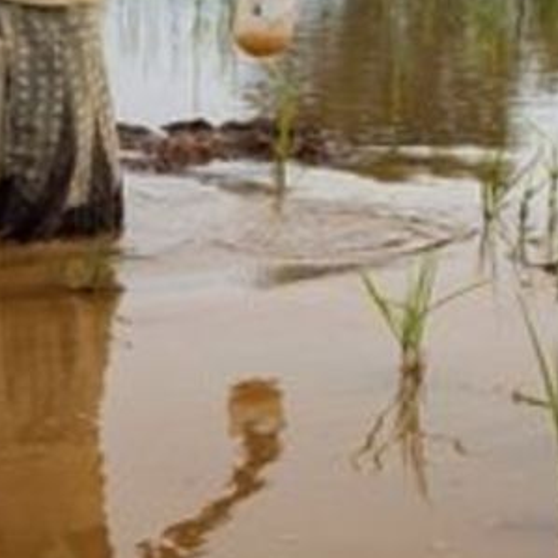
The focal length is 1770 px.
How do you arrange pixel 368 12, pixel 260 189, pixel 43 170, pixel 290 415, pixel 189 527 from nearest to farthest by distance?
pixel 189 527 → pixel 290 415 → pixel 43 170 → pixel 260 189 → pixel 368 12

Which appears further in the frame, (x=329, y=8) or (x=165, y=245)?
(x=329, y=8)

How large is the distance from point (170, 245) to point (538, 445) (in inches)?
71.4

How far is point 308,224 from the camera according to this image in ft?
16.3

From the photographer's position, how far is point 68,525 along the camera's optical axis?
2638 millimetres

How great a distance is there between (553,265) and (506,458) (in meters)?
1.44

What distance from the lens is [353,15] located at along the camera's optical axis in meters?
12.1

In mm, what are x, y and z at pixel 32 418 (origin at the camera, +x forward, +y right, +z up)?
(3155, -439, -250)

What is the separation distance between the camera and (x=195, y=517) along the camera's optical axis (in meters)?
2.67

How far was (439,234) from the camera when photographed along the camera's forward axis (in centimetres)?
485

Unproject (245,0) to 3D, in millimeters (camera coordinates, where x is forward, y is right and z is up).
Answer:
(4826, -91, 760)

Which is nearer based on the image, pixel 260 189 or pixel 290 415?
pixel 290 415

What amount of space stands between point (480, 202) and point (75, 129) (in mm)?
1358

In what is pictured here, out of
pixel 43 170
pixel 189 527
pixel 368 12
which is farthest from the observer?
pixel 368 12

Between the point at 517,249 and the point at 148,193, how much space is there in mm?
1340

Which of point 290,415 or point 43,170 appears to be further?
point 43,170

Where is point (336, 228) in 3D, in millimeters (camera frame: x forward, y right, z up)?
(4920, 160, 140)

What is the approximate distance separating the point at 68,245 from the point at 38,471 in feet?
5.65

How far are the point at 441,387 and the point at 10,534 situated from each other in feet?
3.49

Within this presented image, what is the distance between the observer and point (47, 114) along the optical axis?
14.9 feet

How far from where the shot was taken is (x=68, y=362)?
350cm

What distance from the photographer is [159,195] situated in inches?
212

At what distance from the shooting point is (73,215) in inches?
181
